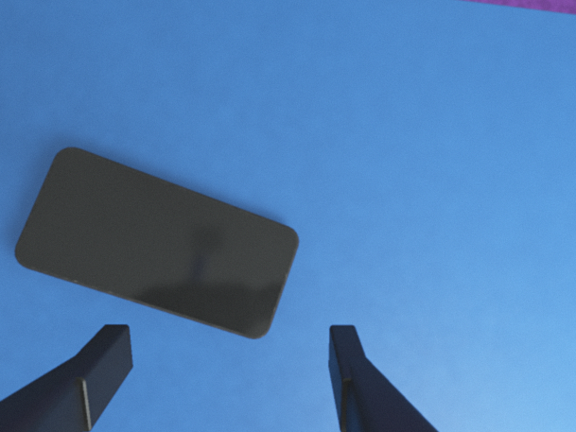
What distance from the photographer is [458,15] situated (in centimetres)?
26.3

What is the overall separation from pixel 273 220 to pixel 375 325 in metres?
0.092

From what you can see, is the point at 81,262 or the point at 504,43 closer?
the point at 81,262

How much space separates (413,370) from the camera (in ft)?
0.787

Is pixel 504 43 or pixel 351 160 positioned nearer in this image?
pixel 351 160

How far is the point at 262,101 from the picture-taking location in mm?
231

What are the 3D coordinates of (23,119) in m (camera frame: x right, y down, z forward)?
(-0.143, -0.052, 0.203)

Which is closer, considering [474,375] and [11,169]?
[11,169]

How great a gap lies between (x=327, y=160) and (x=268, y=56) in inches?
2.90

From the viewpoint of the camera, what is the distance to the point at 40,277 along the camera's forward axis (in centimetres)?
20.0

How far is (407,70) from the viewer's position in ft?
0.827

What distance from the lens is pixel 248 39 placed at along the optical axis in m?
0.231

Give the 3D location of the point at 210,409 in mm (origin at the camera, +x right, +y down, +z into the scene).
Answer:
(-44, 110, 214)

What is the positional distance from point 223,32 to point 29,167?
5.27 inches

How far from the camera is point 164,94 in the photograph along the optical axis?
0.719ft

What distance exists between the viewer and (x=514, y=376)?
0.834 feet

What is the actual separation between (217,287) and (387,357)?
11.6 cm

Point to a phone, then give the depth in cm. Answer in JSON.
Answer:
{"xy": [157, 244], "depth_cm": 20.5}
